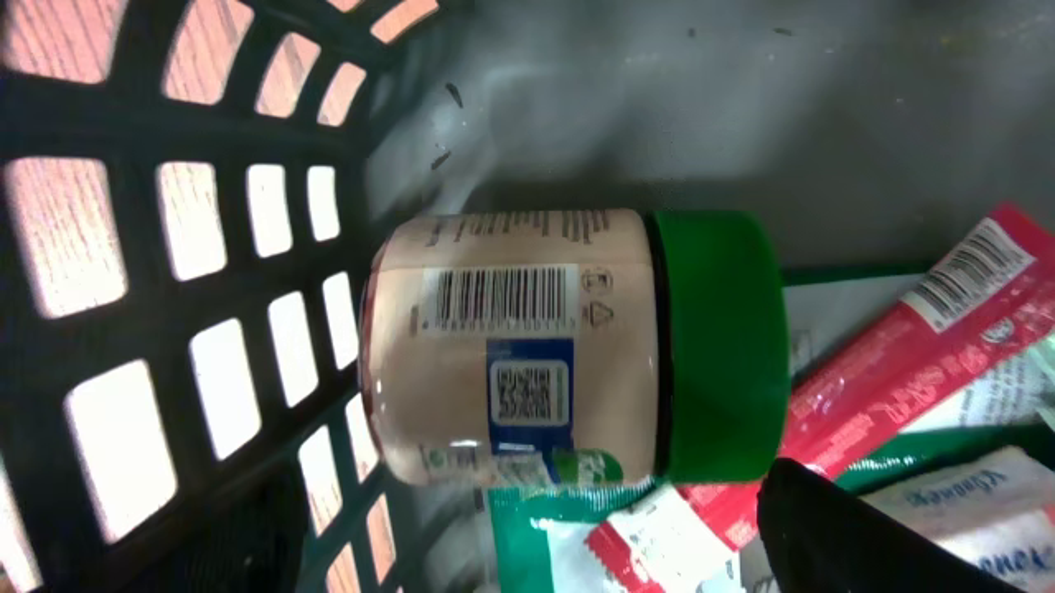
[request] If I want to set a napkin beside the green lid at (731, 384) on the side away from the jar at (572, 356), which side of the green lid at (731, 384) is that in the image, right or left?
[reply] right
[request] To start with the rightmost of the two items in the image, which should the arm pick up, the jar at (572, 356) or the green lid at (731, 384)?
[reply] the green lid
